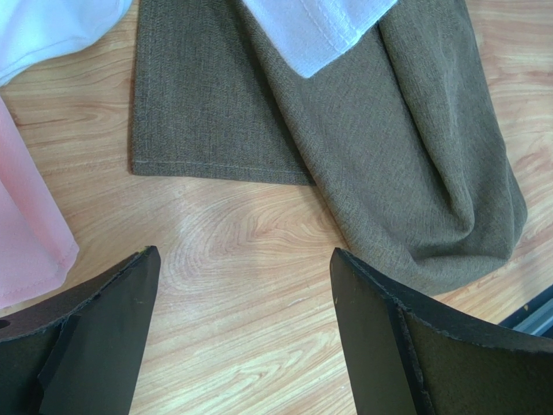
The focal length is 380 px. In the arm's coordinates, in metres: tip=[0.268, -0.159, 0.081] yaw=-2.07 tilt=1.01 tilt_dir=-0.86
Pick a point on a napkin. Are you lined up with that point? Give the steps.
Napkin: at (408, 155)
Spot straight below the gripper: (179, 247)
Error right in the image ≈ 0.200 m
Error up in the image ≈ 0.074 m
Image right, in the arm's axes = (cos(yaw), sin(yaw)) = (cos(-2.07), sin(-2.07)) = (-0.479, -0.878)
Image up, in the arm's axes = (-sin(yaw), cos(yaw)) = (0.878, -0.479)
Move = error right · image right + error up · image up = 0.200 · (-0.479, -0.878) + 0.074 · (0.878, -0.479) = (-0.031, -0.211) m
Goal = tip + move = (0.268, -0.159) + (-0.031, -0.211) = (0.237, -0.370) m
Length of the move = √((-0.031)² + (-0.211)²) = 0.213 m
Lined up (within 0.02 m)? 0.213 ≥ 0.02, so no
